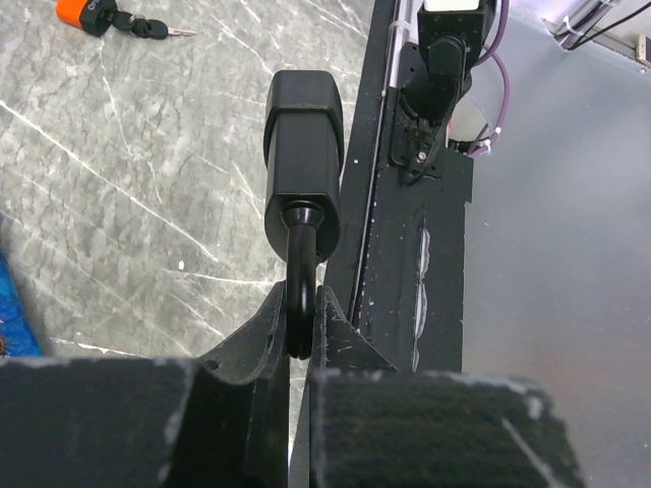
Of the two, pixel (334,365) and pixel (512,155), which is closest to the camera? Answer in a sentence. It's pixel (334,365).
How far does pixel (403,99) lie from the point of view of this shot? Tell me briefly. Estimated at 48.6 cm.
Say whether pixel (72,333) is located less than 60 cm from the camera that shot this. yes
From the camera, how far is pixel (168,216)? Answer in a sentence. It's about 37.2 cm away.
I need the actual distance from pixel (72,333) to pixel (334,365), not the on-screen one. Tell me briefly. Estimated: 32.0 cm.
How far is pixel (98,134) from where the picture was taken? Tell me briefly. Around 37.8 cm.
Can you tell if pixel (496,367) is more than 20 cm away from the camera? yes
